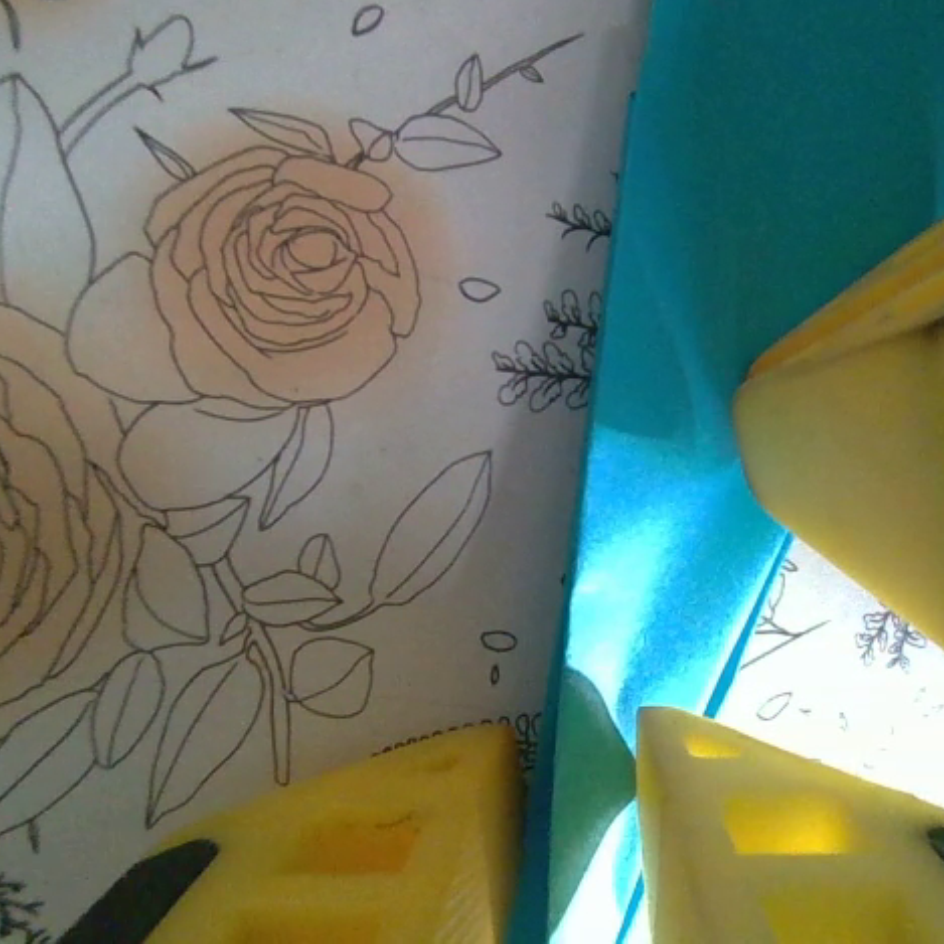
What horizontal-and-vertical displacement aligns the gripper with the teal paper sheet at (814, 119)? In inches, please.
1.3 in to the right, then 2.7 in up
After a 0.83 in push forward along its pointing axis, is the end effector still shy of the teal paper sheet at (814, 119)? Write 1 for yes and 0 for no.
1
